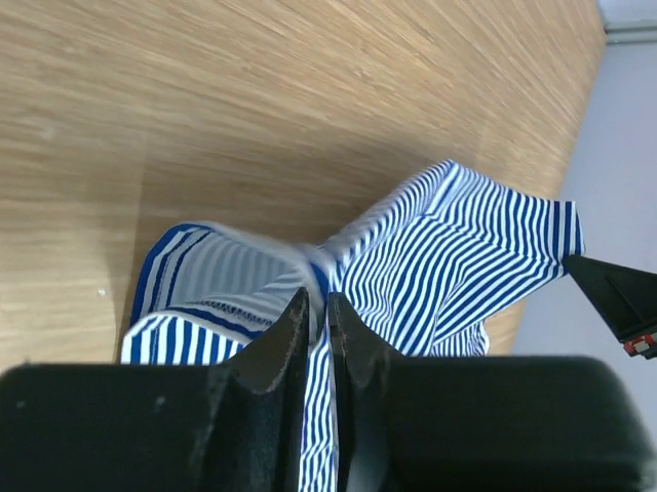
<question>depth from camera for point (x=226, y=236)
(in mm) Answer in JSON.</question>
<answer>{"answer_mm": 214}</answer>
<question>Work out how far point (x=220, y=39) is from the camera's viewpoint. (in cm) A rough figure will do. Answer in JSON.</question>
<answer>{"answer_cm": 19}</answer>
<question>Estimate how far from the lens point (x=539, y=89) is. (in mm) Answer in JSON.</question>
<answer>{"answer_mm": 506}</answer>
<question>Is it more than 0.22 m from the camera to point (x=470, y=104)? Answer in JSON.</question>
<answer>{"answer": true}</answer>
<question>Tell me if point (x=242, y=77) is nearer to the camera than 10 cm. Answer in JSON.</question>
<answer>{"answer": false}</answer>
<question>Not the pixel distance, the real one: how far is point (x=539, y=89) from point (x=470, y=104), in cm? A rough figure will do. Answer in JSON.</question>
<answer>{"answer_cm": 19}</answer>
